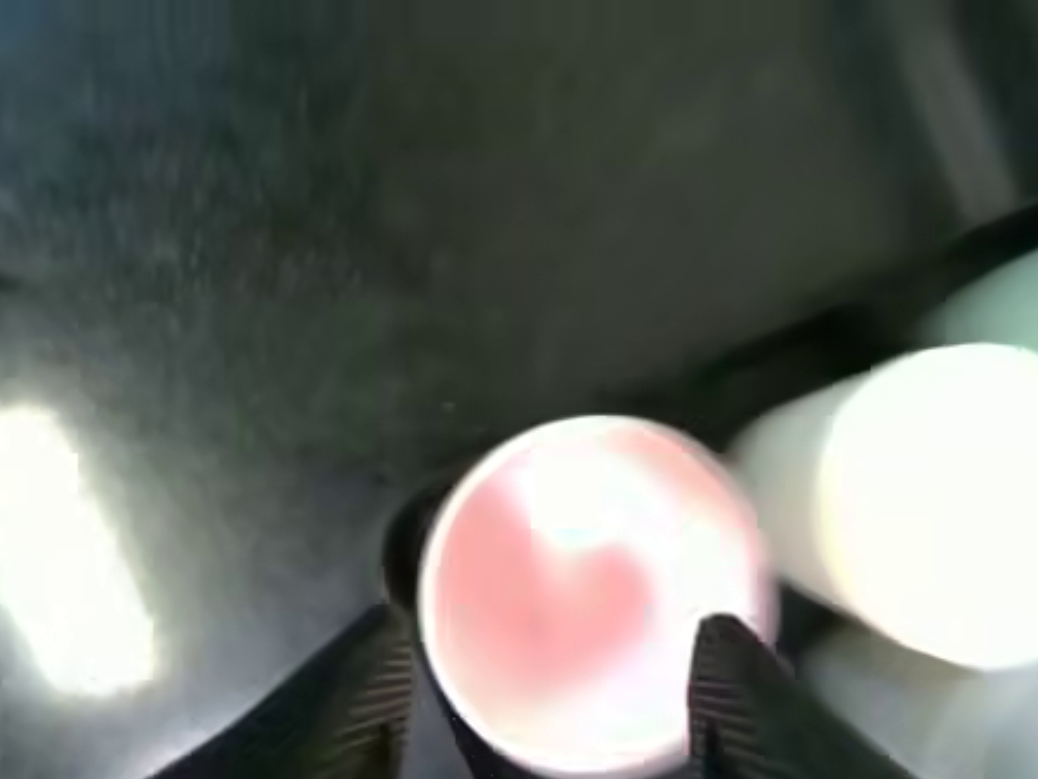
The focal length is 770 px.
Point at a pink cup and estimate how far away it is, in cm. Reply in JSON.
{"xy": [590, 593], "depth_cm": 18.2}
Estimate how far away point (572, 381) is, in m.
0.263
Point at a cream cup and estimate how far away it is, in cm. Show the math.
Position in the image: (944, 499)
Opposite edges: (890, 363), (1017, 665)
Size in the image = √((1017 − 890)² + (665 − 363)²) = 328 px
Physical size ≈ 8.6 cm
Depth = focal length × physical size / size in the image = 770 × 8.6 / 328 = 20.2 cm
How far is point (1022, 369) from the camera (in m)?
0.209
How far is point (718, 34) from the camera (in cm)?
29.1
